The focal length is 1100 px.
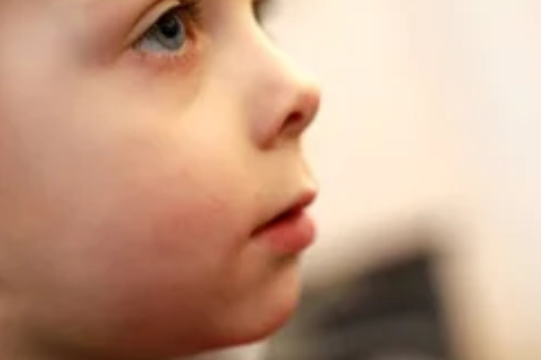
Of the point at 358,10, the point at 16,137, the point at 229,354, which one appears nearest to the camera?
the point at 16,137

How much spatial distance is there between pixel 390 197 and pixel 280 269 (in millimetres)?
2834

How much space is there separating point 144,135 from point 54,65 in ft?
0.14

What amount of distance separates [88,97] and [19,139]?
0.10ft

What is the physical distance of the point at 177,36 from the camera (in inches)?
17.9

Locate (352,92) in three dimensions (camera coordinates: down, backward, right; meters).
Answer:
(-0.24, -3.05, 0.23)

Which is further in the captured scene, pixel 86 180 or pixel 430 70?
pixel 430 70

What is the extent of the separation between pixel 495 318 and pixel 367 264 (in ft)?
3.65

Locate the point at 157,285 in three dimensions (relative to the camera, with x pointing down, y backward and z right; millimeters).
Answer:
(43, -459, -46)

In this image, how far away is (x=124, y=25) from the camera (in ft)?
1.43

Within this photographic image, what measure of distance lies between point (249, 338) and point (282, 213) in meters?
0.06

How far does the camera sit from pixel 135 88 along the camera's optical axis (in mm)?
443

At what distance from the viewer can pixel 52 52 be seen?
0.43 meters

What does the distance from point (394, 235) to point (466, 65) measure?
2.76ft

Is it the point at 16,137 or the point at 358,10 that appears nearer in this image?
the point at 16,137

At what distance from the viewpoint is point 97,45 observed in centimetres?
44

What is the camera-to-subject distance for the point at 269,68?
1.52 ft

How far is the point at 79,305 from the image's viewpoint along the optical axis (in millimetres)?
463

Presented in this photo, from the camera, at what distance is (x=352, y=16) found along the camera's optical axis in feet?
10.7

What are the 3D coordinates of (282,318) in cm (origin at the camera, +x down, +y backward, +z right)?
(6, -50, 1)

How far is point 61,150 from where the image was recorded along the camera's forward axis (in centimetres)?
44

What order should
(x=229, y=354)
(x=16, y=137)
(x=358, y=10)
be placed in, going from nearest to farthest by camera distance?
(x=16, y=137), (x=229, y=354), (x=358, y=10)
